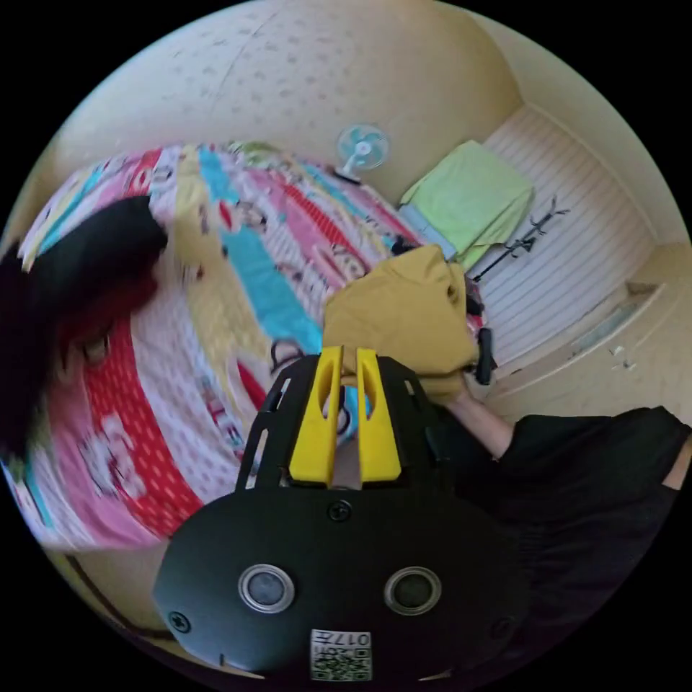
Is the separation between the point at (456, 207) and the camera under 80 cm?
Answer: No.
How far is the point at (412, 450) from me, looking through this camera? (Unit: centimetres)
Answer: 6.8 cm.
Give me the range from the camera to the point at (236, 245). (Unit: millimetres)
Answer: 408 mm.
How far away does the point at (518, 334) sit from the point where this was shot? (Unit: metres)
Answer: 1.887 m.
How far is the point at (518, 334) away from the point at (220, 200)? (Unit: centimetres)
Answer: 278.1 cm.
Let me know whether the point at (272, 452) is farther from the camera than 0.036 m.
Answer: Yes.
